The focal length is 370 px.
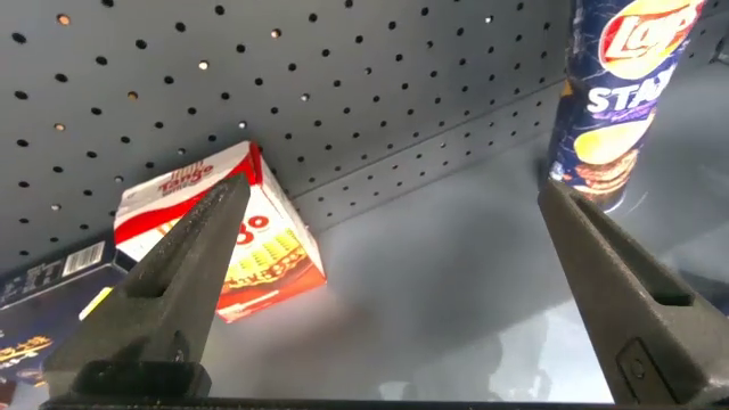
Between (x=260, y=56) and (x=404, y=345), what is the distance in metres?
0.25

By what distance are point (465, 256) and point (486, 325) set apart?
0.214 feet

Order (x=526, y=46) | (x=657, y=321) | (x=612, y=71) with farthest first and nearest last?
(x=526, y=46) → (x=612, y=71) → (x=657, y=321)

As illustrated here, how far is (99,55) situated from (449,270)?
305mm

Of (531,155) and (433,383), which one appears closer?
(433,383)

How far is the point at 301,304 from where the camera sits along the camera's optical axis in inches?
13.92

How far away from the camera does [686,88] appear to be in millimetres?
395

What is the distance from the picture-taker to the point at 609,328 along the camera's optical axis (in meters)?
0.09

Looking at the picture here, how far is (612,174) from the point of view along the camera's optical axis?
301 millimetres

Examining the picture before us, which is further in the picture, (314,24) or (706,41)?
(706,41)

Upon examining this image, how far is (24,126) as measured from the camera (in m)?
0.24

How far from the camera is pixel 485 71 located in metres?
0.34

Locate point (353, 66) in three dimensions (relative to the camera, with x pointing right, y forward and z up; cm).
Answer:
(-0.9, 29.9, 11.3)

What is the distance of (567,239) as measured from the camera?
0.370ft

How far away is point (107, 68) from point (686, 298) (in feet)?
1.01

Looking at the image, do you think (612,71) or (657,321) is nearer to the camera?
(657,321)

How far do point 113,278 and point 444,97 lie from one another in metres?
0.32

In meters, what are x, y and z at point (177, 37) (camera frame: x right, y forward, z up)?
(-0.122, 0.243, 0.111)

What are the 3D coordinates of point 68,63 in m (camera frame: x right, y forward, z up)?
(-0.184, 0.231, 0.090)

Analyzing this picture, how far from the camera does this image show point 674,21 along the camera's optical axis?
212 mm

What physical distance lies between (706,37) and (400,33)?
34.5cm

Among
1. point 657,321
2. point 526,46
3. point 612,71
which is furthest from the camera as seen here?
point 526,46

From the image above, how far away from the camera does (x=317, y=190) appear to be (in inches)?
14.63
